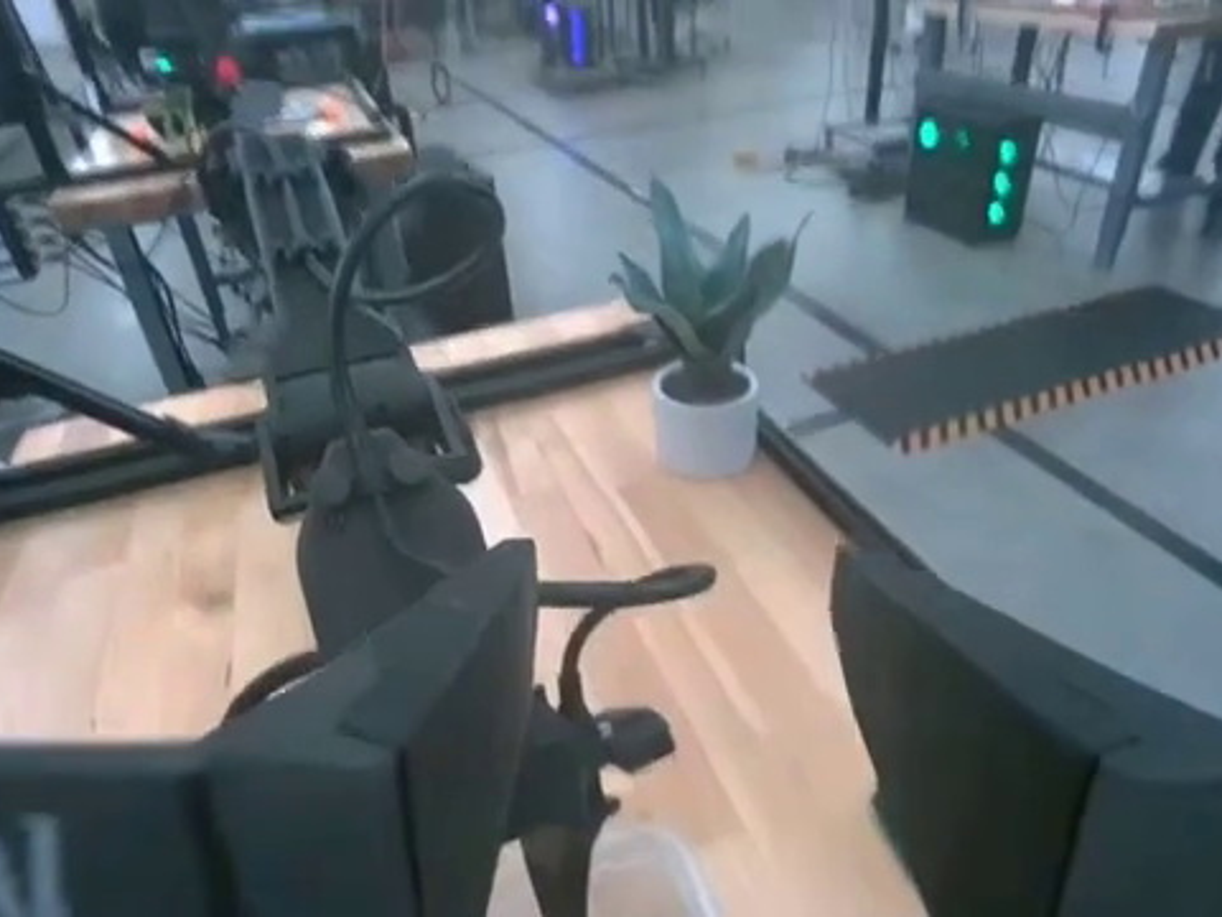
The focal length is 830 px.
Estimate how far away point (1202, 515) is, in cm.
199.9
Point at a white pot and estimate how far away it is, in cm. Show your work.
Position in the image: (703, 431)
Edge pixels: (656, 419), (758, 423)
Apparent span = sqrt((758 - 656)^2 + (423 - 419)^2) = 102 px
Physical span: about 9.1 cm
Distance = focal length * physical span / apparent span = 830 * 9.1 / 102 = 74.0 cm
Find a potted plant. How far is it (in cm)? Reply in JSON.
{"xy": [709, 301], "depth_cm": 69.0}
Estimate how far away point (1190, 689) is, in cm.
157.9
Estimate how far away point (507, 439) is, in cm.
84.1
